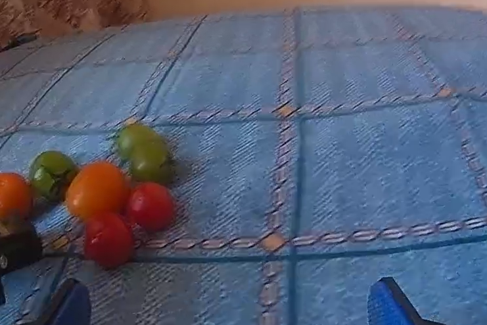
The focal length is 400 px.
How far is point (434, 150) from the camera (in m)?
0.235
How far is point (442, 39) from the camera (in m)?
0.356
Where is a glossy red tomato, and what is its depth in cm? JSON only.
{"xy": [151, 206], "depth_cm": 22.0}
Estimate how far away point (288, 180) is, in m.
0.240
